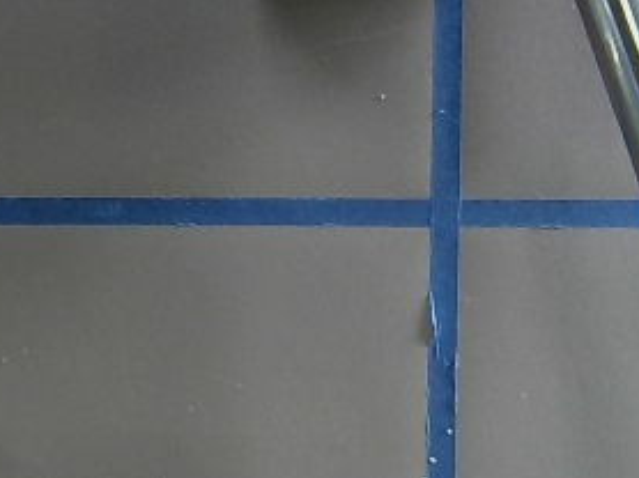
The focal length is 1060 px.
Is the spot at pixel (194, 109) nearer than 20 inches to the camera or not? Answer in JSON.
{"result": true}
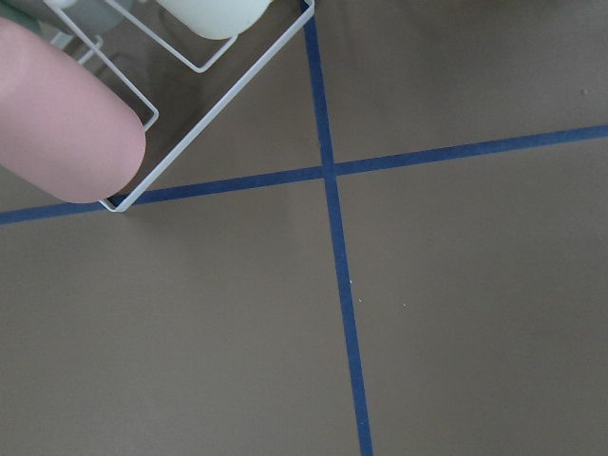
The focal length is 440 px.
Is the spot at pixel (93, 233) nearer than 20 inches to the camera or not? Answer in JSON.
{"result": true}
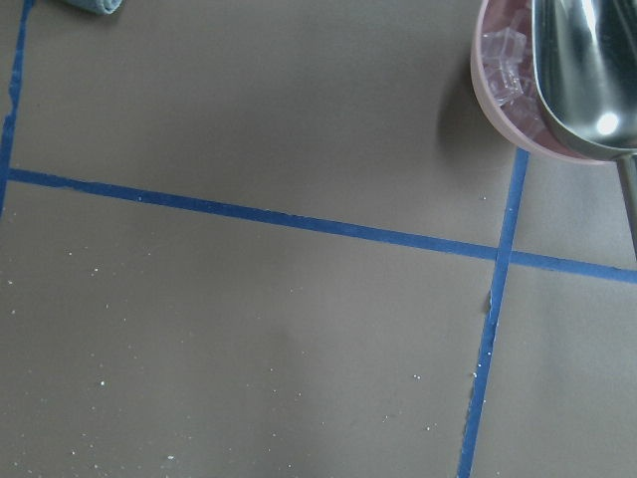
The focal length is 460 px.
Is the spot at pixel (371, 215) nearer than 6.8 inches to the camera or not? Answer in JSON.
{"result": false}
